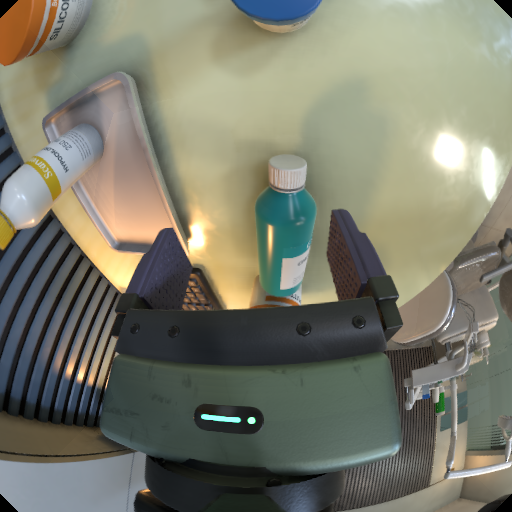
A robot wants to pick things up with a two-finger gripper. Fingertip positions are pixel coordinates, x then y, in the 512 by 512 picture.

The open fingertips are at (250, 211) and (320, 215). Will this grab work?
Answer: Yes

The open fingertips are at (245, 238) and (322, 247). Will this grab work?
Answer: Yes

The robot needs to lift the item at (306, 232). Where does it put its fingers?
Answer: [[249, 230], [319, 235]]

